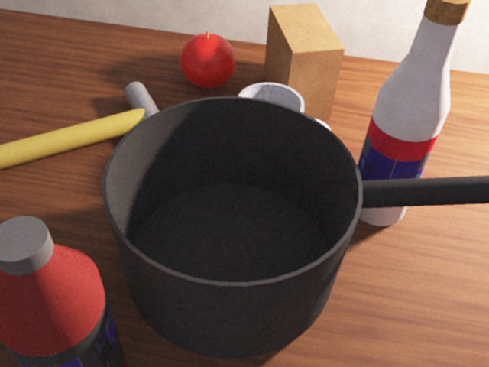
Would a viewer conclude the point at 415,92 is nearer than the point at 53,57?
Yes

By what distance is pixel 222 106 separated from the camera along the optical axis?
0.459m

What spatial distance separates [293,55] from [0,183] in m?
0.340

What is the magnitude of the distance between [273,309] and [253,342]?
5.0 cm

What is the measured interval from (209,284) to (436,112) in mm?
233

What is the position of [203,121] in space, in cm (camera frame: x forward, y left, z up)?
(46.6, 3.8, 5.8)

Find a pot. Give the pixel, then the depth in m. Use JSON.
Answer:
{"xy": [243, 219], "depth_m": 0.498}

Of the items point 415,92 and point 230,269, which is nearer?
point 415,92

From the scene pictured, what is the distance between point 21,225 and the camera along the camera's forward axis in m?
0.269

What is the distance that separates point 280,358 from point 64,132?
332 mm

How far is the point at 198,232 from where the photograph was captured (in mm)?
485

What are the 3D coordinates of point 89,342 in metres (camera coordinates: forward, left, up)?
(0.309, 0.096, -0.099)

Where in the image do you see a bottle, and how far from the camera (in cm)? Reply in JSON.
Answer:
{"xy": [412, 105], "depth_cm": 40.1}

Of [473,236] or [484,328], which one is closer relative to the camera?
[484,328]

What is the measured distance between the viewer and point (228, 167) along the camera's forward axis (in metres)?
0.514

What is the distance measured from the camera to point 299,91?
0.578m

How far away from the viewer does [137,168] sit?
0.442 m

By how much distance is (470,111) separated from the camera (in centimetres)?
64.2

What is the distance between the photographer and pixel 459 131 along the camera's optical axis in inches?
24.13
